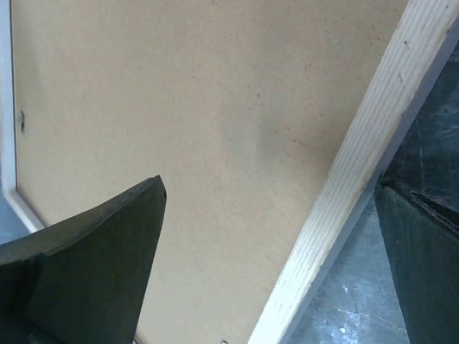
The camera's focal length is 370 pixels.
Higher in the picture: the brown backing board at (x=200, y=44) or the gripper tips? In the picture, the brown backing board at (x=200, y=44) appears higher than the gripper tips.
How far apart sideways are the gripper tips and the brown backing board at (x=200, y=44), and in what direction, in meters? From here, 0.036 meters left.
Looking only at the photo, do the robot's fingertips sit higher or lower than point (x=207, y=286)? The robot's fingertips are higher in the photo.
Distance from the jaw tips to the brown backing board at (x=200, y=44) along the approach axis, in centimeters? I'd say 8.1 centimeters.
